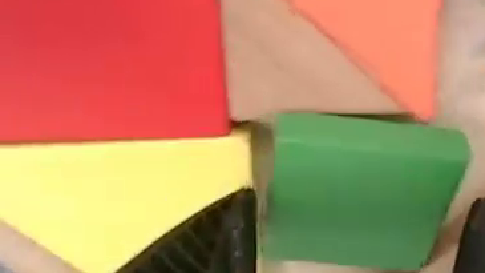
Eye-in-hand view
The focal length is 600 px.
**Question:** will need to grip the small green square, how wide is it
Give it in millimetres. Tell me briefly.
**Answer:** The small green square: about 37 millimeters.

